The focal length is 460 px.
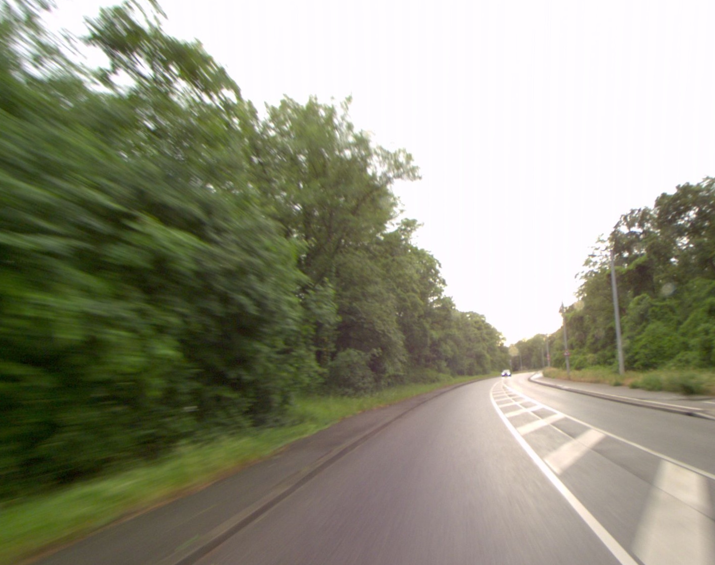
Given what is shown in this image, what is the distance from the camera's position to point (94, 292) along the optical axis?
296 inches

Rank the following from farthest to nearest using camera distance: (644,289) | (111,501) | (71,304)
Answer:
(644,289), (71,304), (111,501)

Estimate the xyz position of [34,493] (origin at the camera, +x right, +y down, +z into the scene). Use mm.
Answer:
(-4336, 2951, 6890)

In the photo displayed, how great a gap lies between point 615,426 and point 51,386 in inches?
469

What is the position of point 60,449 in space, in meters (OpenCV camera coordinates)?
(-3.91, 2.32, 6.83)

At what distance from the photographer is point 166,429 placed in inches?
347

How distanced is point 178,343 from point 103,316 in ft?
7.38

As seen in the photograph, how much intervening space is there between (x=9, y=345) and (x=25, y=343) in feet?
0.46

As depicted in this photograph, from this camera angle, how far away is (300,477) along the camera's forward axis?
7272 mm

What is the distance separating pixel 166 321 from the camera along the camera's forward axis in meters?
8.59

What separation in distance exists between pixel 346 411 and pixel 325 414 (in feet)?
8.27

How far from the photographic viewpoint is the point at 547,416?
1427 centimetres

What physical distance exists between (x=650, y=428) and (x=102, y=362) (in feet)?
38.0

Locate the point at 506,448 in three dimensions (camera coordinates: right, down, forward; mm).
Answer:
(3171, 3472, 8883)

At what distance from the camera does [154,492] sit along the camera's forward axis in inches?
235

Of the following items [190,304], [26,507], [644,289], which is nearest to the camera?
[26,507]

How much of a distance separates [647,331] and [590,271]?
1109 inches

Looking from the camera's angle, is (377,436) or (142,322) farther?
(377,436)

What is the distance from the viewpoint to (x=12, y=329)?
19.8 ft

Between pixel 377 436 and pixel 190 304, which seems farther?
pixel 377 436

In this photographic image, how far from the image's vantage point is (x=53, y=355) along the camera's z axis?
20.9ft

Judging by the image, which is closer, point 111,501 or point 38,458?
point 111,501

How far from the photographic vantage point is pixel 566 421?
41.1 ft
